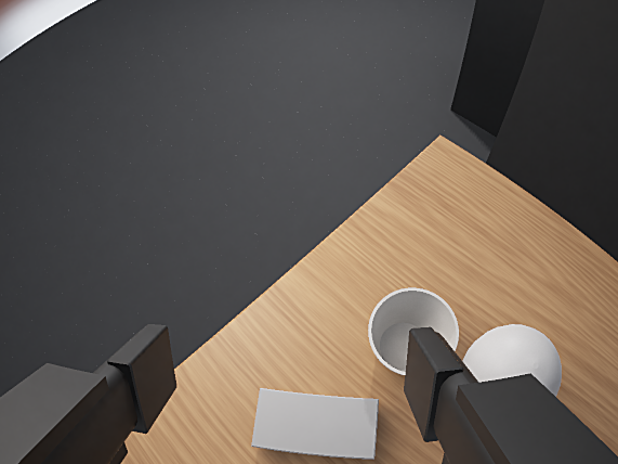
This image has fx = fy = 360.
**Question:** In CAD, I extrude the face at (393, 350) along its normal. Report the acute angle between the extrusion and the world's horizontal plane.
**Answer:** ~90°

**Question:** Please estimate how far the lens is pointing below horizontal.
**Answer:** ~58°

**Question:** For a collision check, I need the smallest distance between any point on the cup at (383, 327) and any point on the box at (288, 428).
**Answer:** ~1.9cm

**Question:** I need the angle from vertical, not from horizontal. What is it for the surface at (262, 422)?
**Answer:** ~89°

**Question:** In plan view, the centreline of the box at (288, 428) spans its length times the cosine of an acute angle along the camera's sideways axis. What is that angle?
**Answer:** ~7°

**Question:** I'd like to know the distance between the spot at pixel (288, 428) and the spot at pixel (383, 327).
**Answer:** ~9.3cm

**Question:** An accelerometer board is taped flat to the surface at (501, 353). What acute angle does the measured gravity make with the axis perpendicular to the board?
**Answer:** ~37°

